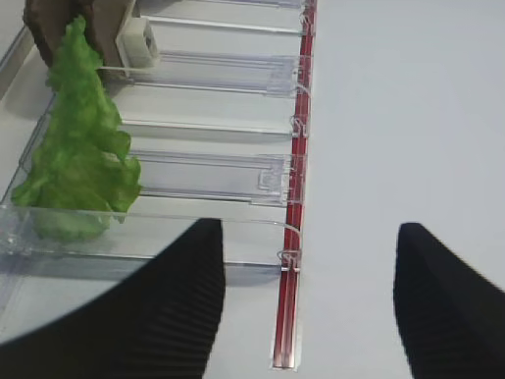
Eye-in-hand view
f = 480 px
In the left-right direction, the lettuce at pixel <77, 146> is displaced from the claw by 13 cm left.
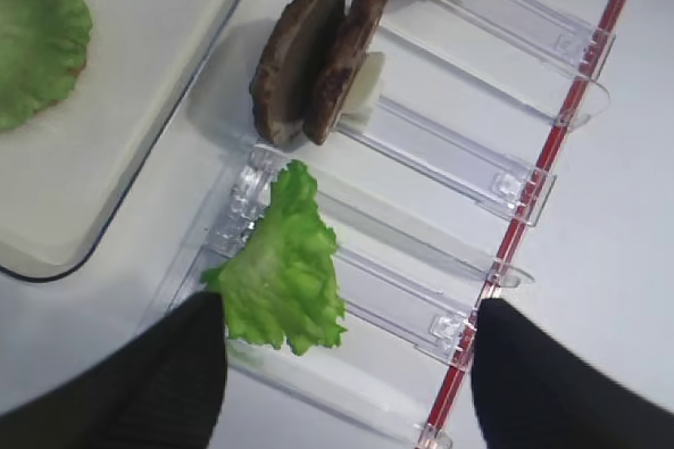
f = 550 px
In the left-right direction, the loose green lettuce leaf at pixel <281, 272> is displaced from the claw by 4 cm left.
